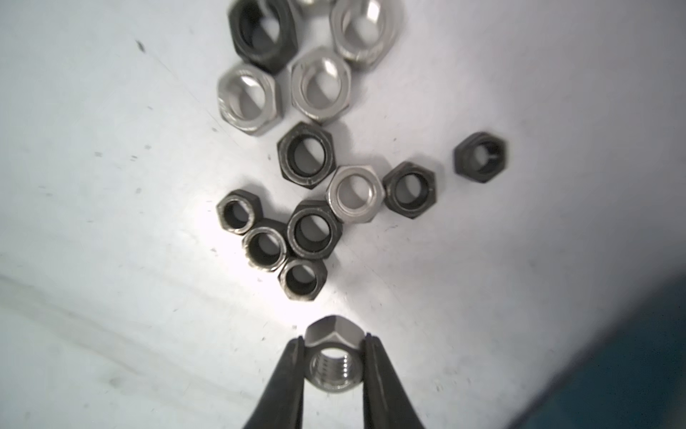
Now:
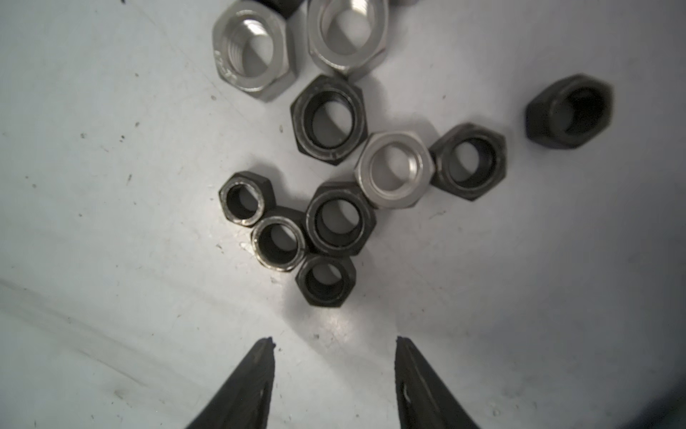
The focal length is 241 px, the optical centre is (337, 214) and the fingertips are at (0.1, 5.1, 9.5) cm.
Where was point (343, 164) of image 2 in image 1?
[317, 188]
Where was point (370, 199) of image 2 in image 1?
[337, 216]
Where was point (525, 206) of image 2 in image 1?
[454, 223]
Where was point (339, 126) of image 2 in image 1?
[315, 157]
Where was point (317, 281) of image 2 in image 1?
[295, 280]
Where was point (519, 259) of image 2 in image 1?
[451, 263]
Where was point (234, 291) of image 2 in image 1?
[225, 288]
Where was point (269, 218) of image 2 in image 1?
[257, 229]
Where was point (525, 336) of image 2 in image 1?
[458, 324]
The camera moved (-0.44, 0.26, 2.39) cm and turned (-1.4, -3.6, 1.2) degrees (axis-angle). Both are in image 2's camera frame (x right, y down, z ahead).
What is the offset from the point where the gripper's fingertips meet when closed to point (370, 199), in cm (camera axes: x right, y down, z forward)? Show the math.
In image 1: (337, 216)
Lens distortion: small
With the camera's turn undone = (337, 216) rotated by (1.4, 3.6, -1.2) degrees = (352, 210)
Shift in x = 352 - 370 = -18 px
Pixels from centre = 352 - 337 = 15 px
Depth = (focal length × move right - pixels from centre × move ahead) / shift = (241 × (-0.44) - 15 × 2.39) / (-18) = (-106.04 - 35.85) / (-18) = -141.89 / (-18) = 7.9 cm
Right of the camera = (x - centre x) × depth / focal length = (370 - 337) × 7.9 / 241 = 1.1 cm
Down from the camera = (y - centre y) × depth / focal length = (199 - 214) × 7.9 / 241 = -0.5 cm
From the fingertips = (right, down, depth) - fingertips = (1.1, -0.5, 7.9) - (0.1, 5.1, 9.5) = (1.0, -5.6, -1.6) cm
Between the fingers? no
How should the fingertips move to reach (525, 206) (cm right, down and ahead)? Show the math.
In image 1: (454, 223)
Lens distortion: small
With the camera's turn undone = (454, 223) rotated by (1.4, 3.6, -1.2) degrees = (473, 215)
Shift in x = 473 - 525 = -52 px
Pixels from centre = 473 - 337 = 136 px
Depth = (focal length × move right - pixels from centre × move ahead) / shift = (241 × (-0.44) - 136 × 2.39) / (-52) = (-106.04 - 325.04) / (-52) = -431.08 / (-52) = 8.3 cm
Right of the camera = (x - centre x) × depth / focal length = (525 - 337) × 8.3 / 241 = 6.5 cm
Down from the camera = (y - centre y) × depth / focal length = (206 - 214) × 8.3 / 241 = -0.3 cm
From the fingertips = (right, down, depth) - fingertips = (6.5, -0.3, 8.3) - (0.1, 5.1, 9.5) = (6.4, -5.4, -1.2) cm
Between the fingers? no
